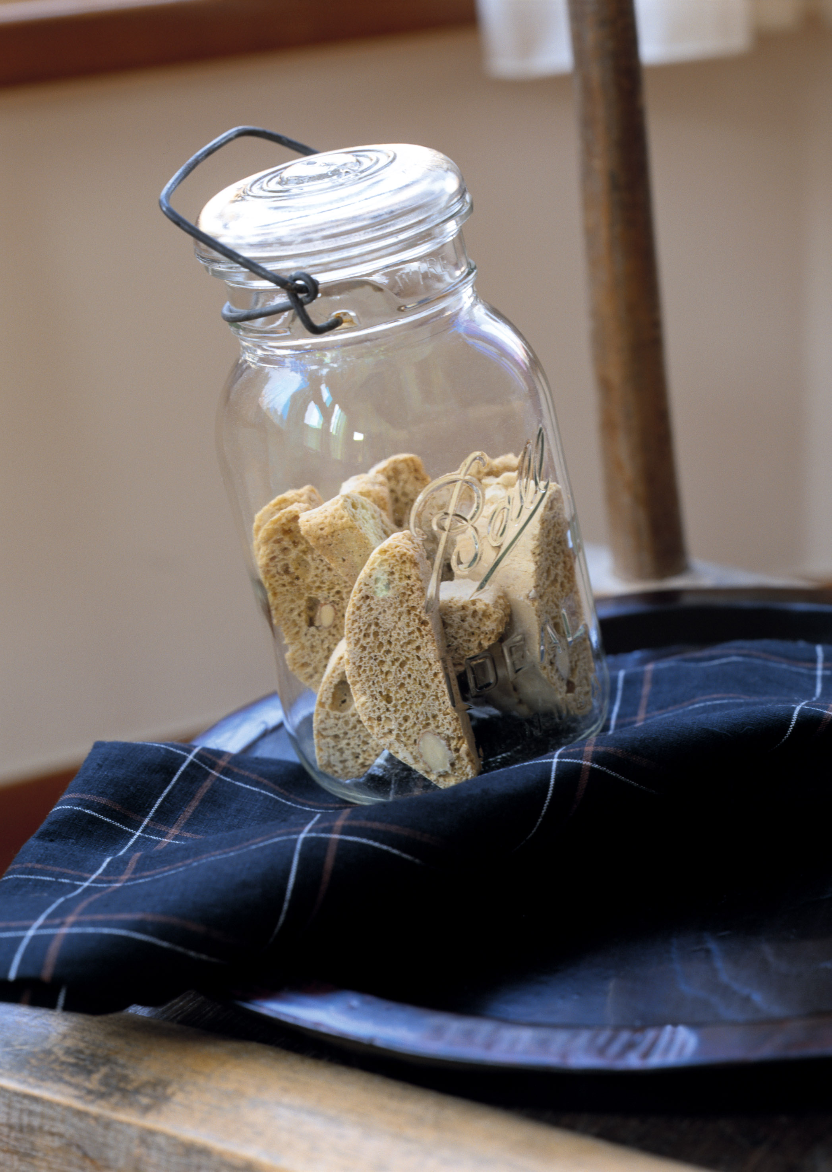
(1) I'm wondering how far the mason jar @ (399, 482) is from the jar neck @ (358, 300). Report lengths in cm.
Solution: 6.9 centimeters
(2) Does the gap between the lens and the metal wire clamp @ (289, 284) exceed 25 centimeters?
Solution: yep
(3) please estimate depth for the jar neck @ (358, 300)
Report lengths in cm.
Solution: 56.8 centimeters
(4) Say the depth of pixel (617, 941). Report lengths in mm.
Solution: 504 millimeters
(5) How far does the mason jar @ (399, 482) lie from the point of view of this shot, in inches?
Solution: 23.4 inches
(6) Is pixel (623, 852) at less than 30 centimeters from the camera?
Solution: nope
